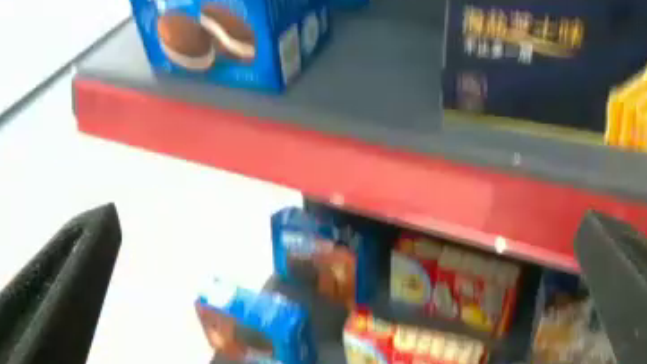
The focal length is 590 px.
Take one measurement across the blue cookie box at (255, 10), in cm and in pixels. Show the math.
Real span ≈ 12.5 cm
Endpoints: (133, 10), (327, 10)
Span in the image = 327 − 133 = 194 px
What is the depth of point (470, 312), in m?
0.668
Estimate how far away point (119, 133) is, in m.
0.411
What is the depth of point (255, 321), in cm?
63.0
